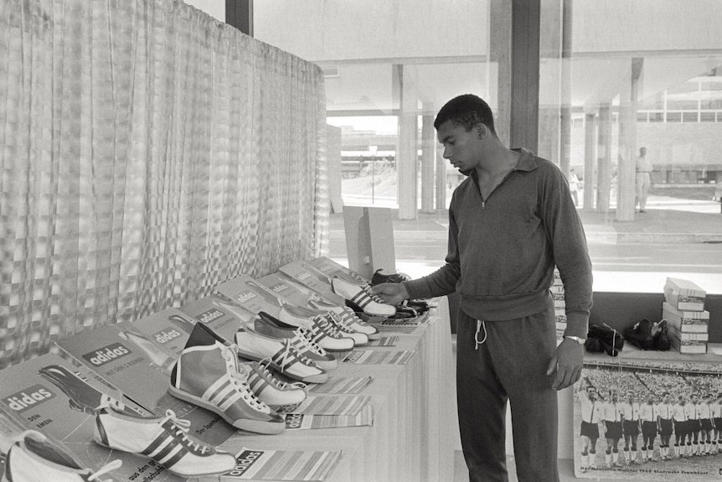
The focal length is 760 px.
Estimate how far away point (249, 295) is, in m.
2.34
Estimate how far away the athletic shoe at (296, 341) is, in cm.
189.6
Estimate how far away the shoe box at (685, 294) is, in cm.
333.8
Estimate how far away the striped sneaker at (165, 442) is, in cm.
116.4
